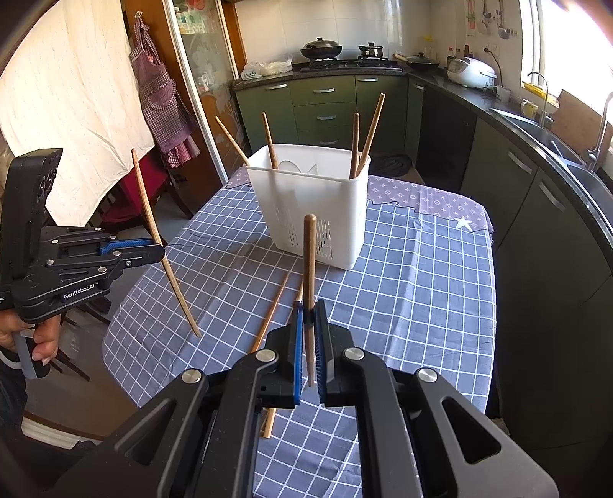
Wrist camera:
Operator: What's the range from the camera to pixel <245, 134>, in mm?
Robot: It's roughly 1715 mm from the lens.
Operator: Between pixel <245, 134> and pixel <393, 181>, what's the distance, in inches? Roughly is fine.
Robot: The distance is about 64 in.
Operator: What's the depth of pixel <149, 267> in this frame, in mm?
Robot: The camera is 404 mm from pixel <149, 267>.
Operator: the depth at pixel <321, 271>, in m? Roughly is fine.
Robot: The camera is 0.34 m from pixel <321, 271>.
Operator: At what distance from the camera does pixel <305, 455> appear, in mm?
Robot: 187 mm.
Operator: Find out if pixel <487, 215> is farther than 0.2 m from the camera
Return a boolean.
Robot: true
